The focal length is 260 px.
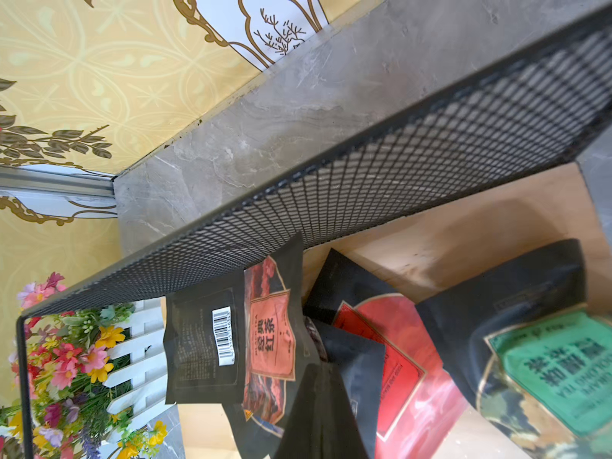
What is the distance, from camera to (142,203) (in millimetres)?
543

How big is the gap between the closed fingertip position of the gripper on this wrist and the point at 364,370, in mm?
41

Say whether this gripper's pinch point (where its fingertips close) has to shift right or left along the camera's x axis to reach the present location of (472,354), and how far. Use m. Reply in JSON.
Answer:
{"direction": "right", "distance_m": 0.065}

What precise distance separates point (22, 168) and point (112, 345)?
1.295 ft

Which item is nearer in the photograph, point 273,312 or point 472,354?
point 472,354

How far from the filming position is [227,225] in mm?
95

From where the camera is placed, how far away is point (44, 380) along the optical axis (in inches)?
12.85

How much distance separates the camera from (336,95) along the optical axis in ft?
1.11

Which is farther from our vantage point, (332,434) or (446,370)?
(446,370)

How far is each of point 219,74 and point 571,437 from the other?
0.48 m

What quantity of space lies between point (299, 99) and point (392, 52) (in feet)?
0.43

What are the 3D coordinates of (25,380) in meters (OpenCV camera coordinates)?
(-0.168, 0.084, 0.162)

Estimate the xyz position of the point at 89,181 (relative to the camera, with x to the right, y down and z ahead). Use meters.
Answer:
(-0.462, -0.097, 0.572)

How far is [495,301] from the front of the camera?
101 millimetres

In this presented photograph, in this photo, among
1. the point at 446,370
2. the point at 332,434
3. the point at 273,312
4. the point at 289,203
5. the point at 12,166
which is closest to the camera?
the point at 332,434

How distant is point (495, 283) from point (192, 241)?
4.85 inches

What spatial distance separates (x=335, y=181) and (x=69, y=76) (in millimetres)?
452

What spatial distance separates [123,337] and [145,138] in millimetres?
332

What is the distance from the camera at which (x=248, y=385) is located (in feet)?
0.54

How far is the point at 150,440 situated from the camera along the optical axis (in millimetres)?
429

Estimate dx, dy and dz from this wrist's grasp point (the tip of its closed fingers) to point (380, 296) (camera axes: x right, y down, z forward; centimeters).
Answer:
(3.5, -1.8, 3.9)

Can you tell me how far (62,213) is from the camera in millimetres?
536

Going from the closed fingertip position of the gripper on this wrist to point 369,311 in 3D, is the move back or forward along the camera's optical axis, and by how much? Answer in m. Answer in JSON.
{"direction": "forward", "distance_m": 0.040}

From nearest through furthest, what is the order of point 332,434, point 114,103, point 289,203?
1. point 332,434
2. point 289,203
3. point 114,103

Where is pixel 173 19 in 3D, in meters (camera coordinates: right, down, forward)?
(-0.155, -0.230, 0.310)

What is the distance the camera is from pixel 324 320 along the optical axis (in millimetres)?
147

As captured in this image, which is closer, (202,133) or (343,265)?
(343,265)
